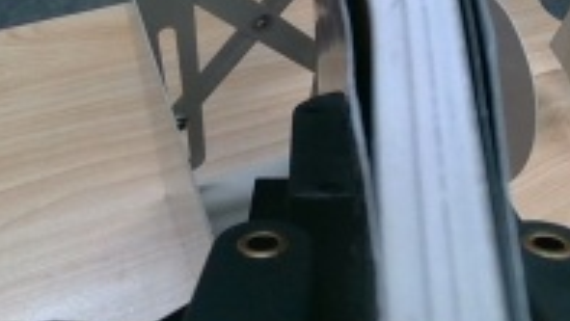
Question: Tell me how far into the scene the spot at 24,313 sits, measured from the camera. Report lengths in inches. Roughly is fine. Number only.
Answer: 11

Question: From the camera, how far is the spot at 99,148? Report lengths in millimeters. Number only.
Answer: 333

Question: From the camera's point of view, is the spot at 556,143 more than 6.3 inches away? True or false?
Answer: True

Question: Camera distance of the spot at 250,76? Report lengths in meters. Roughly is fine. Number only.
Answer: 0.36

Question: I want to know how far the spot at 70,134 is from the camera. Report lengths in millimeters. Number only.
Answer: 337

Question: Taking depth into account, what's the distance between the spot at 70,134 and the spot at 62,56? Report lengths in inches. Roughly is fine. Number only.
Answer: 2

